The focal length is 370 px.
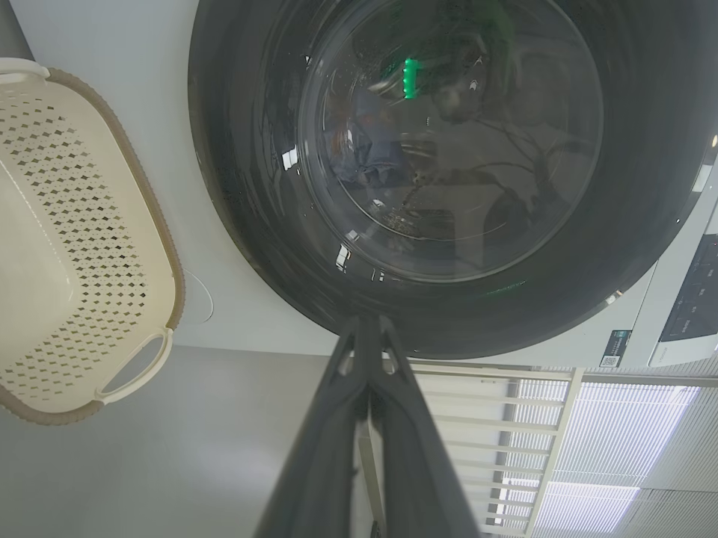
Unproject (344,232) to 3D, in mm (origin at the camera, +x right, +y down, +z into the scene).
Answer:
(-15, -41, 418)

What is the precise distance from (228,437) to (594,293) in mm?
750

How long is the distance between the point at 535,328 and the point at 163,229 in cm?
43.6

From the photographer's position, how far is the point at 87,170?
396 mm

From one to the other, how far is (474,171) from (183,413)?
0.62 meters

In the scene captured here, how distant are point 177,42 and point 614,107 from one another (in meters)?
0.40

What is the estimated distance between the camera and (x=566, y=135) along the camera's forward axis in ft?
1.02

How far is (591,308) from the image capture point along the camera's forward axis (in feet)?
1.18

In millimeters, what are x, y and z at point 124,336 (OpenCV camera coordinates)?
(-269, 78, 431)

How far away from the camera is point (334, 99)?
0.36 m

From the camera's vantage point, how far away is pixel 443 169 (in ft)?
1.23

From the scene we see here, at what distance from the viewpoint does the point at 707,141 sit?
0.26 metres

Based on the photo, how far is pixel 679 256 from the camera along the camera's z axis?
0.36 metres

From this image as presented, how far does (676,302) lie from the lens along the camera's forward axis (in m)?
0.39

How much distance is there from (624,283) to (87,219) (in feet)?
1.91

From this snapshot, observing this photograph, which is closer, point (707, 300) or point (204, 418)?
point (707, 300)

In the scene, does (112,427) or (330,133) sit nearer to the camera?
(330,133)

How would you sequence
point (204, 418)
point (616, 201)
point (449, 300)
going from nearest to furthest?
point (616, 201) < point (449, 300) < point (204, 418)

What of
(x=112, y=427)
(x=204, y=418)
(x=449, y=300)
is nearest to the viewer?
(x=449, y=300)

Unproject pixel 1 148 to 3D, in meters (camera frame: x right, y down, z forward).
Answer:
(-0.364, -0.123, 0.369)

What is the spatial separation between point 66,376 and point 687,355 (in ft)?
2.34

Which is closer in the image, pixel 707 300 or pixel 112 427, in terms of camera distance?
pixel 707 300

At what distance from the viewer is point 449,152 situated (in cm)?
36.4
